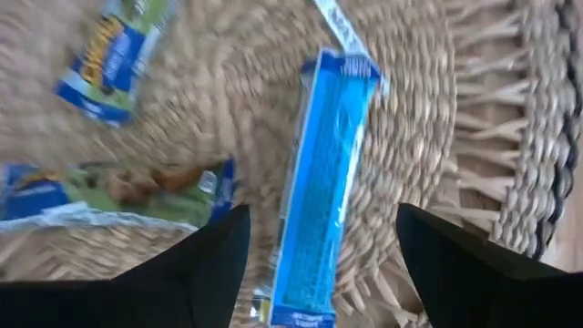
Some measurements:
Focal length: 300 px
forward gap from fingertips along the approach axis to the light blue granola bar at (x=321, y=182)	0.029 m
